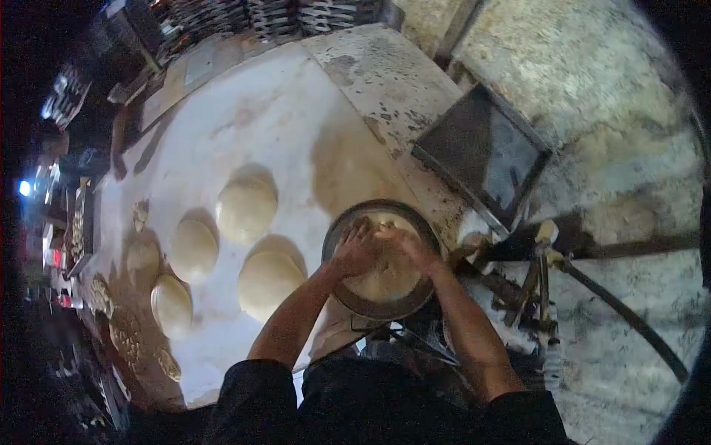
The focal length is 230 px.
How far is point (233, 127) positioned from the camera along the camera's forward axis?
63.4 cm

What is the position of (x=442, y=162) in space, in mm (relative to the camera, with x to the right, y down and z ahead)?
(235, -234, 687)

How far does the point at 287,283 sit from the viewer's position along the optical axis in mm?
525

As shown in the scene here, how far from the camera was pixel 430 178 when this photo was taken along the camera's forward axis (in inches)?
26.93

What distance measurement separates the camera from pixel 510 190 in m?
0.68

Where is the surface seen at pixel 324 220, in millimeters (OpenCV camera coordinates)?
(-123, -39, 607)

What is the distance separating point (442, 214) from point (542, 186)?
1.723 ft

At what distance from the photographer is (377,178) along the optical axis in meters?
0.66

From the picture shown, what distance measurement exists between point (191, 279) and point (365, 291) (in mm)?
519

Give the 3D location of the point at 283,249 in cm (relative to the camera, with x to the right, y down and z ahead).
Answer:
(-21.5, 3.6, 53.8)

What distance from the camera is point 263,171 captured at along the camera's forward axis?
62.0cm

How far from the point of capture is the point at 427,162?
0.69 meters

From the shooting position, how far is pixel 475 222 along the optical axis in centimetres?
68.4

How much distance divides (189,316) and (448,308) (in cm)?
73.2

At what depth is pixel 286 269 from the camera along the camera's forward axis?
0.53m
